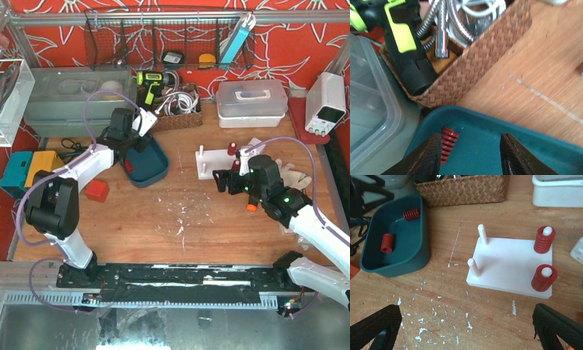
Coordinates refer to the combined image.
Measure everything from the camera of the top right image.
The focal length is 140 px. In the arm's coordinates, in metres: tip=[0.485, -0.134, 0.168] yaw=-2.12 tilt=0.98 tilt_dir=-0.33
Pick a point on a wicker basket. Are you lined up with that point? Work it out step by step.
Wicker basket: pixel (474, 62)
Spot straight below the gripper: (499, 154)
Error right in the picture: about -0.018 m
Error up in the picture: about 0.132 m
Picture right, in the arm's axes = (cos(yaw), sin(yaw)) = (cos(-2.12), sin(-2.12)) = (-0.522, -0.853)
Picture up, in the arm's axes = (-sin(yaw), cos(yaw)) = (0.853, -0.522)
Move = error right * picture right + error up * picture up = -0.018 * (-0.522, -0.853) + 0.132 * (0.853, -0.522) = (0.122, -0.054) m
Goal = tip + move = (0.485, -0.134) + (0.122, -0.054) = (0.607, -0.188) m
Length of the move = sqrt(0.122^2 + (-0.054)^2) = 0.133 m
Lined up (within 0.02 m)? 0.133 >= 0.02, so no
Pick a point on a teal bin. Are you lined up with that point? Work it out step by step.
Teal bin: pixel (495, 127)
Spot straight below the gripper: (499, 154)
Error right in the picture: about 0.003 m
Error up in the picture: about 0.031 m
Picture right, in the arm's axes = (cos(yaw), sin(yaw)) = (cos(-2.12), sin(-2.12)) = (-0.522, -0.853)
Picture up, in the arm's axes = (-sin(yaw), cos(yaw)) = (0.853, -0.522)
Move = error right * picture right + error up * picture up = 0.003 * (-0.522, -0.853) + 0.031 * (0.853, -0.522) = (0.025, -0.019) m
Goal = tip + move = (0.485, -0.134) + (0.025, -0.019) = (0.510, -0.153) m
Length of the move = sqrt(0.025^2 + (-0.019)^2) = 0.031 m
Lined up (within 0.02 m)? 0.031 >= 0.02, so no
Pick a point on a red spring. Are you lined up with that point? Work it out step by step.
Red spring: pixel (447, 143)
Spot straight below the gripper: (499, 154)
Error right in the picture: about -0.075 m
Error up in the picture: about 0.017 m
Picture right, in the arm's axes = (cos(yaw), sin(yaw)) = (cos(-2.12), sin(-2.12)) = (-0.522, -0.853)
Picture up, in the arm's axes = (-sin(yaw), cos(yaw)) = (0.853, -0.522)
Move = error right * picture right + error up * picture up = -0.075 * (-0.522, -0.853) + 0.017 * (0.853, -0.522) = (0.054, 0.055) m
Goal = tip + move = (0.485, -0.134) + (0.054, 0.055) = (0.539, -0.079) m
Length of the move = sqrt(0.054^2 + 0.055^2) = 0.077 m
Lined up (within 0.02 m)? 0.077 >= 0.02, so no
